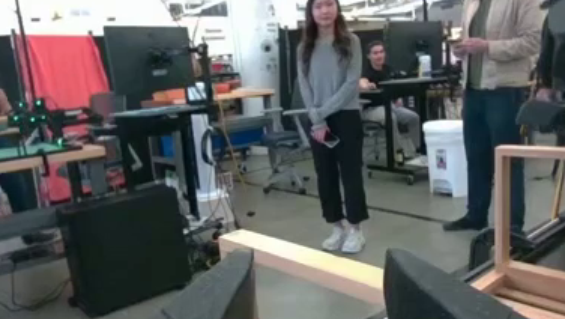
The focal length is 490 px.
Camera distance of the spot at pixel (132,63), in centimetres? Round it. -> 255
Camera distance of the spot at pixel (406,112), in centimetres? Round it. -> 469
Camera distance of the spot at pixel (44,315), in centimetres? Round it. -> 251
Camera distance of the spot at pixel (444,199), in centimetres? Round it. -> 388
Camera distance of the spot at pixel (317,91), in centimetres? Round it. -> 278
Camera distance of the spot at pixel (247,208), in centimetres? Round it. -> 409
